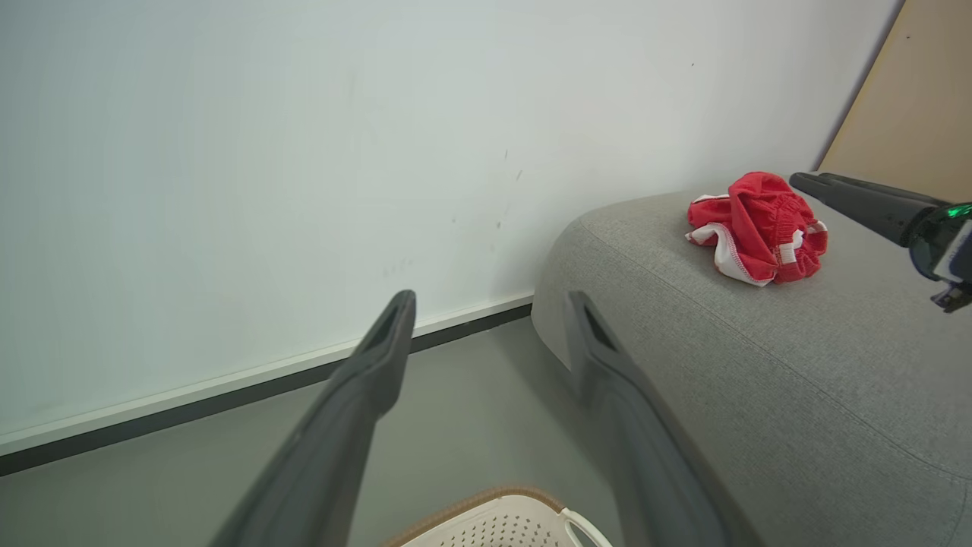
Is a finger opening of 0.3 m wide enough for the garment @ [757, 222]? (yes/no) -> Yes.
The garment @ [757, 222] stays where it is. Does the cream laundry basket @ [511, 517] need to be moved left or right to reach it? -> Right.
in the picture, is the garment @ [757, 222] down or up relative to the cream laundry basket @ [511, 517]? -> Up.
